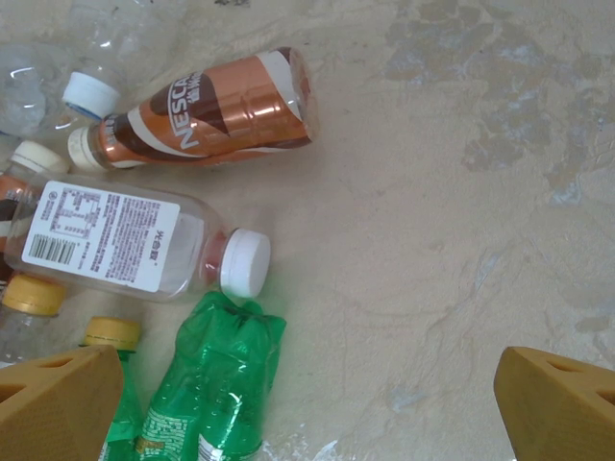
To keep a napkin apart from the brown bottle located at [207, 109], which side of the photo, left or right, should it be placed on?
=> right
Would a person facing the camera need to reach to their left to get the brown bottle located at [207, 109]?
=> no
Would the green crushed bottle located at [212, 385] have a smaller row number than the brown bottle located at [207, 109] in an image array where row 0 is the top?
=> no
